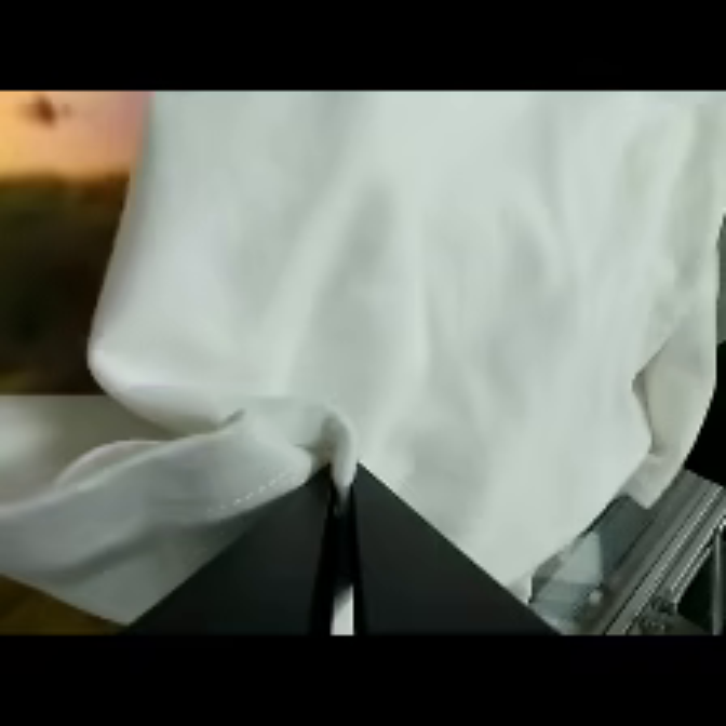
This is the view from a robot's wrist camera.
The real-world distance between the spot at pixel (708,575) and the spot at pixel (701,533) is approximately 3.9 cm.
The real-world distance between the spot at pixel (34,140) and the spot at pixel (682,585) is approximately 52.2 cm.
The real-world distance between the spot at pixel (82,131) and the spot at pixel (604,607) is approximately 43.0 cm.
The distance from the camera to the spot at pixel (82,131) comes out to 17.0 cm.
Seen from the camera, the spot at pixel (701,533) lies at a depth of 56.4 cm.
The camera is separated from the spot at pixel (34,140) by 16.4 cm.
